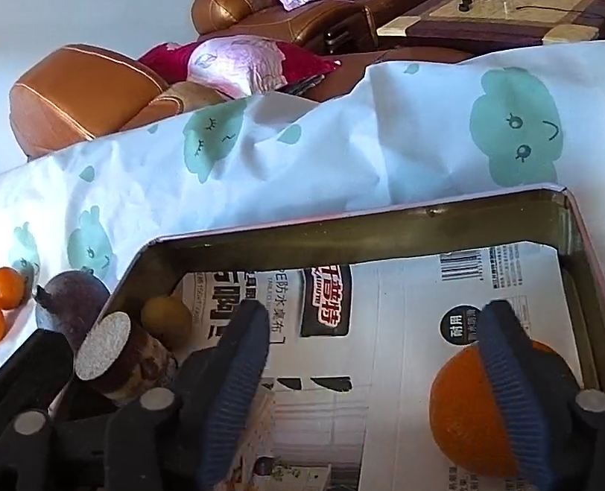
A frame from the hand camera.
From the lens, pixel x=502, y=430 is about 4.4 inches away.
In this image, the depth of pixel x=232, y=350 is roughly 3.9 inches.
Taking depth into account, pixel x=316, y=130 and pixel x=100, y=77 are 45.5 inches apart.
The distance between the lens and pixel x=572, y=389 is 2.9 inches.
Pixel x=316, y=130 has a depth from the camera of 8.9 inches.
